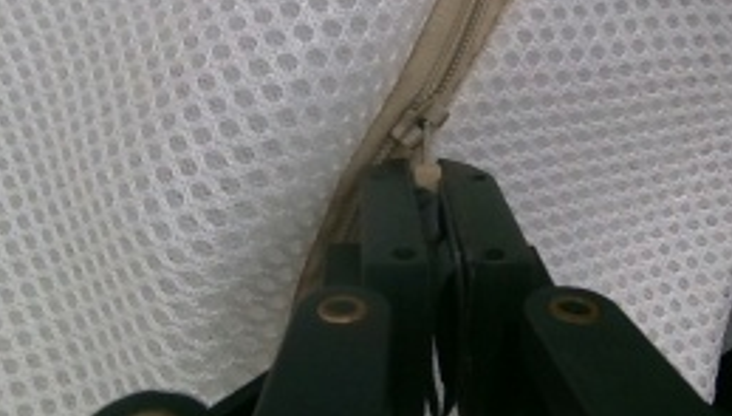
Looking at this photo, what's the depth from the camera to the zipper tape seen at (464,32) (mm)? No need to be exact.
126 mm.

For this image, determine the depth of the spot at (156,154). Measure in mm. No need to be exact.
127 mm.

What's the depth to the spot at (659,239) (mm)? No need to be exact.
142 mm.

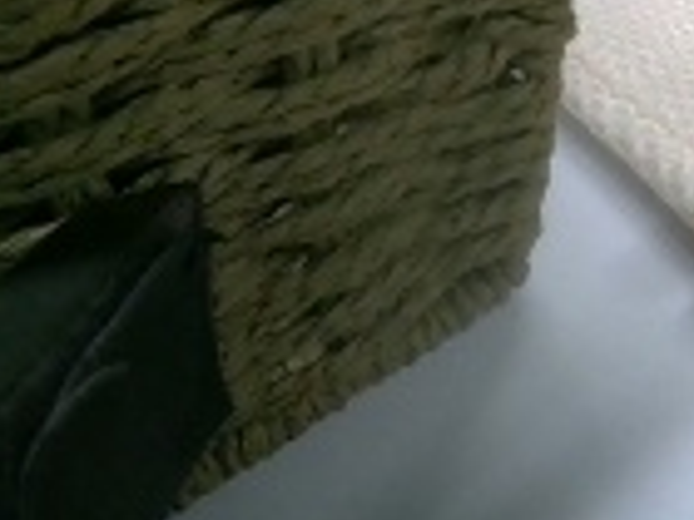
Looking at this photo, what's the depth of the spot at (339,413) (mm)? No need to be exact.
163 mm.

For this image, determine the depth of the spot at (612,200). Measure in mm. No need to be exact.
187 mm.

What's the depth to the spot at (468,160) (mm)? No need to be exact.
137 mm.

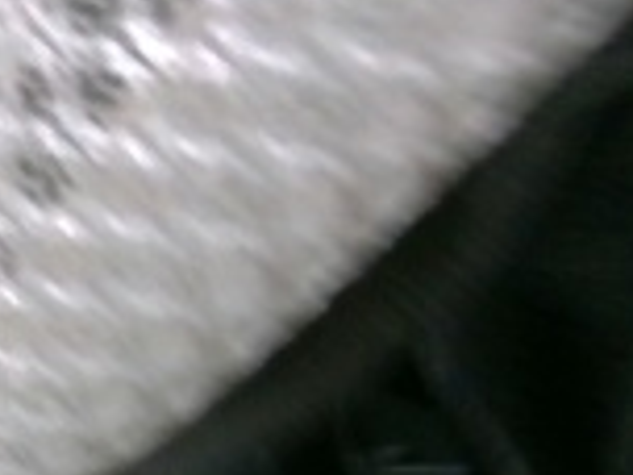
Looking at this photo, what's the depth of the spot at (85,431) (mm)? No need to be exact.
86 mm.

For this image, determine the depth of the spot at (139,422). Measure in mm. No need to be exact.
87 mm.

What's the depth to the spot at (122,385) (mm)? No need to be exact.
86 mm.

